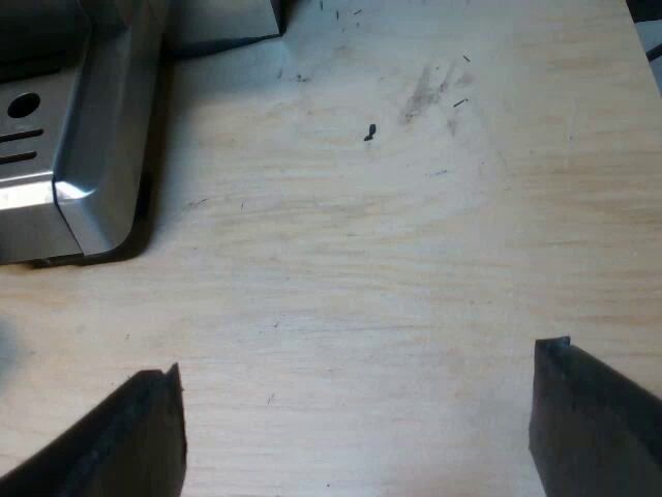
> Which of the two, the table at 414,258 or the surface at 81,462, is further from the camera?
table at 414,258
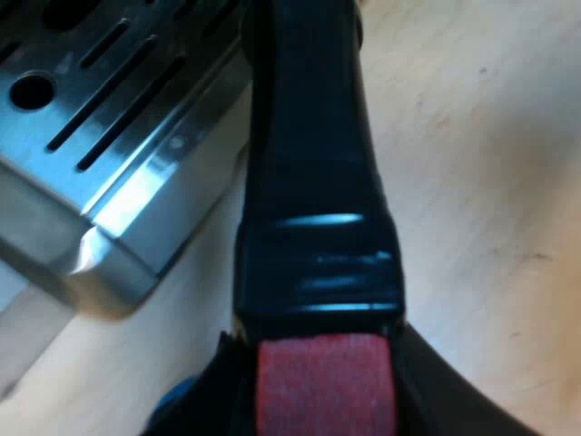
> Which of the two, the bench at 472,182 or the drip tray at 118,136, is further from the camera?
bench
